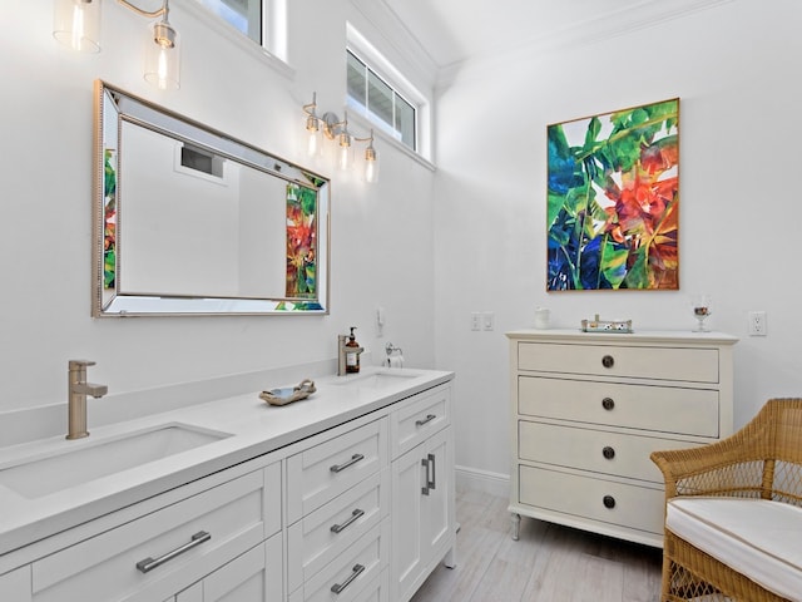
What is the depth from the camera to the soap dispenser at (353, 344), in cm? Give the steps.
Edge pixels: (353, 326), (354, 373)
Actual size parallel to the image plane ≈ 21.9 cm
Apparent size = √((354 - 353)² + (373 - 326)²) = 47 px
Focal length ≈ 430 px
Distance = focal length · actual size / apparent size = 430 · 21.9 / 47 = 200.4 cm
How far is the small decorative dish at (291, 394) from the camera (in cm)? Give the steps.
Edge pixels: (260, 399), (315, 384)
Actual size parallel to the image plane ≈ 19.1 cm
Apparent size = √((315 - 260)² + (399 - 384)²) = 57 px
Distance = focal length · actual size / apparent size = 430 · 19.1 / 57 = 144.1 cm
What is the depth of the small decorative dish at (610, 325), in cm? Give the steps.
Edge pixels: (581, 323), (632, 324)
Actual size parallel to the image plane ≈ 26.0 cm
Apparent size = √((632 - 581)² + (324 - 323)²) = 51 px
Distance = focal length · actual size / apparent size = 430 · 26.0 / 51 = 219.2 cm
